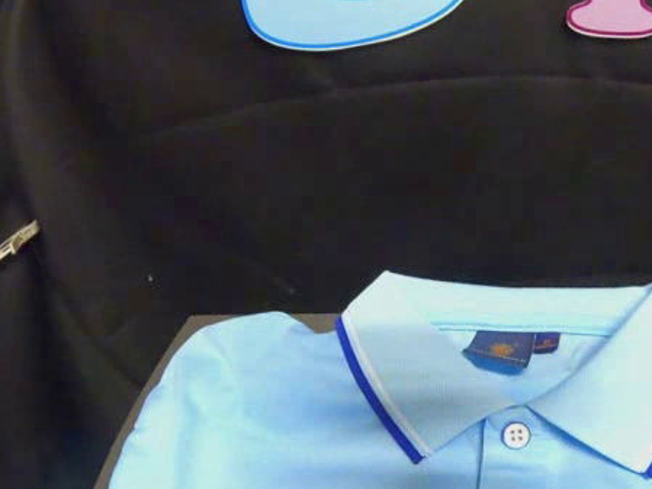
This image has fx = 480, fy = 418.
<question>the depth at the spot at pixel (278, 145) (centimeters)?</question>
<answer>66.2 cm</answer>
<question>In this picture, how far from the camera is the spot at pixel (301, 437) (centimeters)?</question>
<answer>17.3 cm</answer>
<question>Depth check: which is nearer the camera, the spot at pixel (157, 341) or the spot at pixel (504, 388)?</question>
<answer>The spot at pixel (504, 388)</answer>
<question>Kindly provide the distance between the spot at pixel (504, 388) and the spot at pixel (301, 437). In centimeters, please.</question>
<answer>8.4 cm</answer>
